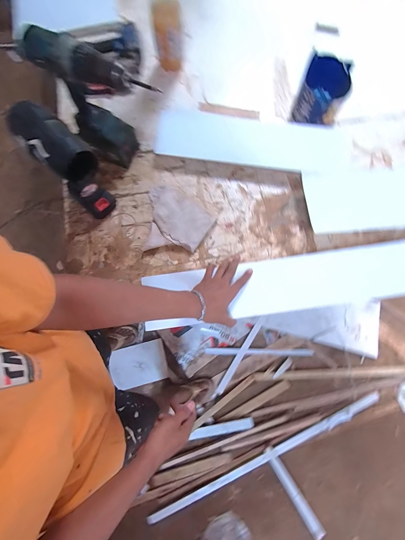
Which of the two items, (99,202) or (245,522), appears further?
(245,522)

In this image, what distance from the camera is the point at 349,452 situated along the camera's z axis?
116.5cm

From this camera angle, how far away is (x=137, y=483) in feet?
1.34

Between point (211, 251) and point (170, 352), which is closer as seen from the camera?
point (211, 251)

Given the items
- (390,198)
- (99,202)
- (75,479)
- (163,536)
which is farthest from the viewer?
(163,536)

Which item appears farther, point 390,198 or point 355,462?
point 355,462

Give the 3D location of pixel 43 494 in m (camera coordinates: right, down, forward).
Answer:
(-0.160, 0.226, 0.242)

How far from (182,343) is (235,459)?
597 millimetres

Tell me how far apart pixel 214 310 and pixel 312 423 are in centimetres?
109.7

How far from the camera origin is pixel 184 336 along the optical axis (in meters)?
1.29

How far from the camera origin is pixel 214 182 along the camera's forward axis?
67.0 cm

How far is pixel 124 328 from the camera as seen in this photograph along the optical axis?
130.5cm

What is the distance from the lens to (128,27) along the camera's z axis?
28.45 inches

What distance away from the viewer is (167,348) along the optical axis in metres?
1.28

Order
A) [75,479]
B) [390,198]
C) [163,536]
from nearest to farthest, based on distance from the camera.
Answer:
[75,479], [390,198], [163,536]

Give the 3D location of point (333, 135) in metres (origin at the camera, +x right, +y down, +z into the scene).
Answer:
(0.367, -0.378, 0.676)

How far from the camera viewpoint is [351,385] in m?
1.22

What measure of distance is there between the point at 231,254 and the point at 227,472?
1.14 m

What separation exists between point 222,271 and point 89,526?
0.48m

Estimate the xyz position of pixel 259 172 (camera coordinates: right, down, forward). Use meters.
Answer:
(0.157, -0.268, 0.666)

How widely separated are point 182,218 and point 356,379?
124.2 cm

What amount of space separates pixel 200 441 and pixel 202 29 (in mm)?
1679

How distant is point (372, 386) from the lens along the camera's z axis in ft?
4.00
